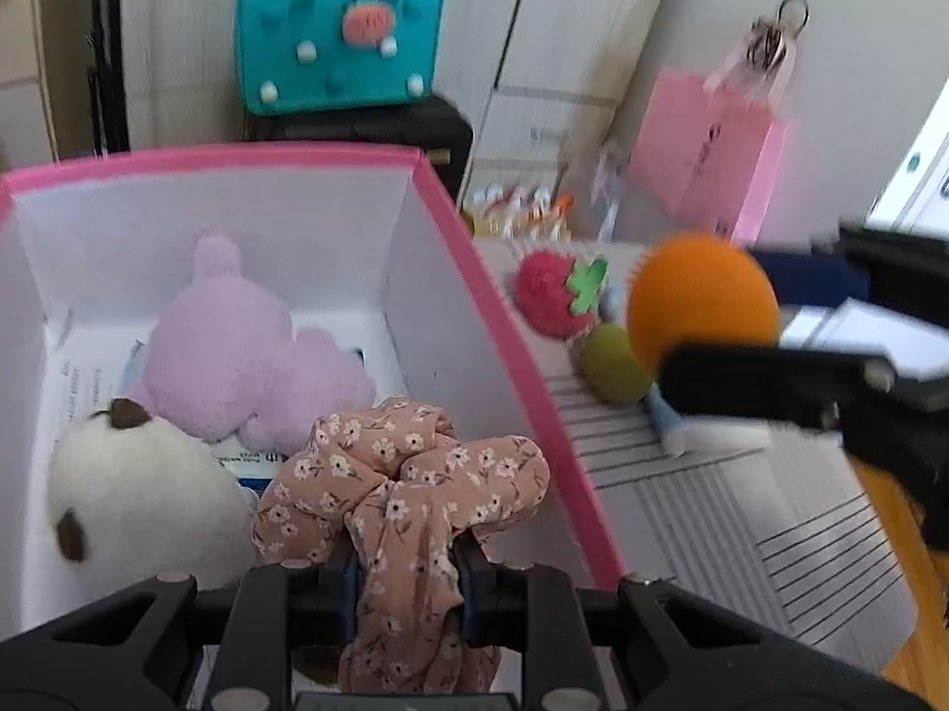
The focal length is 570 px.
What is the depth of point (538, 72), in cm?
99.1
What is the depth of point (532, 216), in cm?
121.2
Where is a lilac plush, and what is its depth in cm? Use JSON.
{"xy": [224, 360], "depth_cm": 22.8}
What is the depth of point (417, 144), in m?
0.81
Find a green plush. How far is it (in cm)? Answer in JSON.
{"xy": [607, 364], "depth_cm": 31.4}
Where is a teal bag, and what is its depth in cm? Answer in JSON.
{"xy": [333, 37], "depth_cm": 66.1}
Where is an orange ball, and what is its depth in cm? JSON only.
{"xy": [694, 289], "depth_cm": 11.2}
